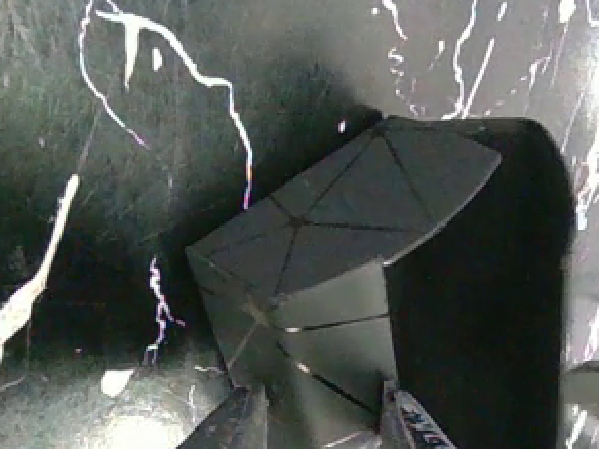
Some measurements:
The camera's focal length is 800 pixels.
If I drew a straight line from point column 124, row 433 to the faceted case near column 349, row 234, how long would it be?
approx. 56 mm
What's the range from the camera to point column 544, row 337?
approx. 172 mm
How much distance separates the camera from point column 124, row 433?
approx. 145 mm
